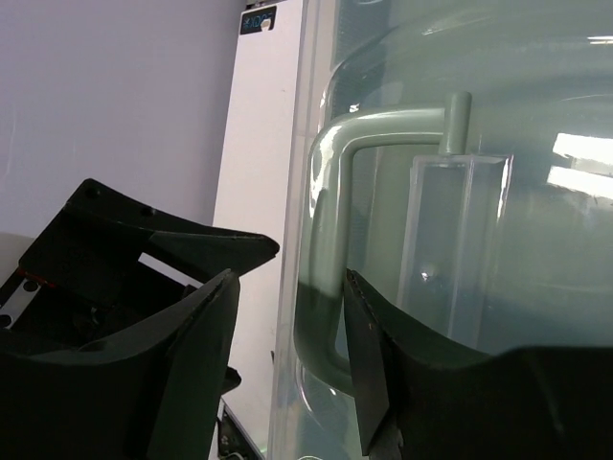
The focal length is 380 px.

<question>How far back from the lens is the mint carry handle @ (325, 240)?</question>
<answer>151 mm</answer>
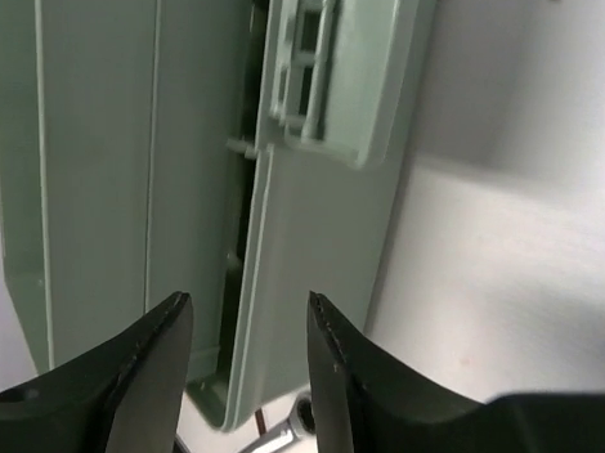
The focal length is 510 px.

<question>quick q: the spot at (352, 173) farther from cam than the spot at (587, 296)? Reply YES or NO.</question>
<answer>YES</answer>
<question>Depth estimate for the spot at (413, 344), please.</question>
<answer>303 mm</answer>
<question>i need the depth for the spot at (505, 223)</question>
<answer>250 mm</answer>
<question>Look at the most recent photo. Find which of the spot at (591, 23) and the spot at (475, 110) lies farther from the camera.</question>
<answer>the spot at (475, 110)</answer>
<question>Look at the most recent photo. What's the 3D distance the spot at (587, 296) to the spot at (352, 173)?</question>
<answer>119 mm</answer>
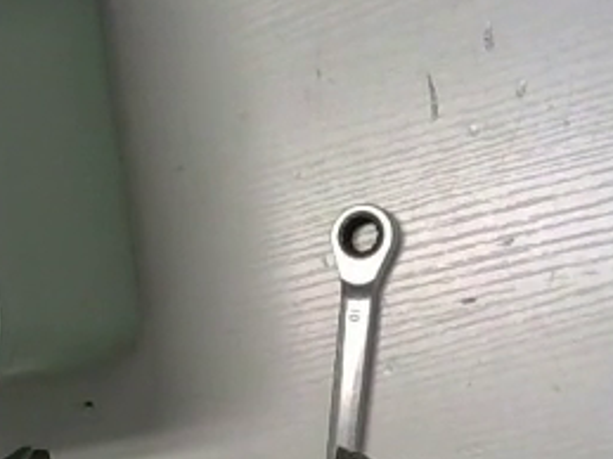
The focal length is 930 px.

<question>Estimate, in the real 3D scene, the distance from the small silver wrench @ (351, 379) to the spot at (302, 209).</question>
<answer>62 mm</answer>
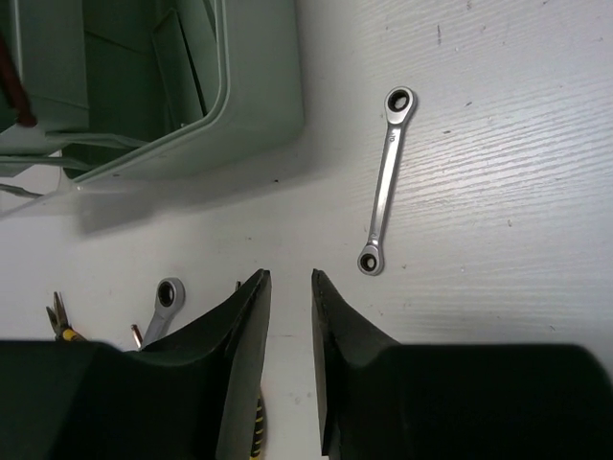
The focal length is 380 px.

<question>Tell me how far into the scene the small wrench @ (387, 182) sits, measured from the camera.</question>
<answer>277 mm</answer>
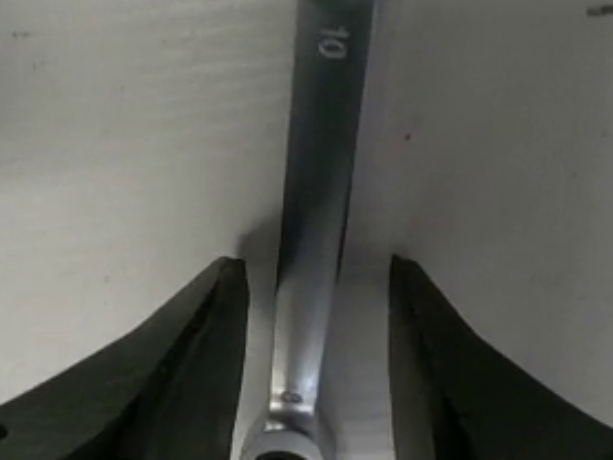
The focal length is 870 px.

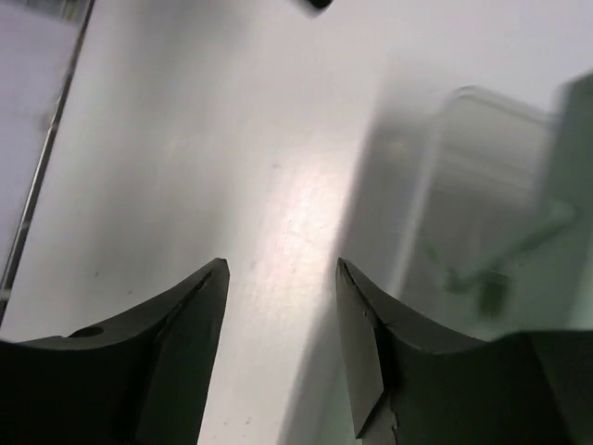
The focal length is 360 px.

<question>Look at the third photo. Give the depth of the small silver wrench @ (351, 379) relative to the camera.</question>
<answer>313 mm</answer>
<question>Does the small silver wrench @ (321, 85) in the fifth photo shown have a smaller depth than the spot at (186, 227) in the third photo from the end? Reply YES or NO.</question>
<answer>YES</answer>
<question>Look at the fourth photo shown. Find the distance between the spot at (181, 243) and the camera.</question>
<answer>418 mm</answer>
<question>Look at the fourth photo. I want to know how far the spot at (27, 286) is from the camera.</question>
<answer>665 mm</answer>
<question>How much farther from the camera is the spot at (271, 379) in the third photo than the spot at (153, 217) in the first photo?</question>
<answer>114 mm</answer>
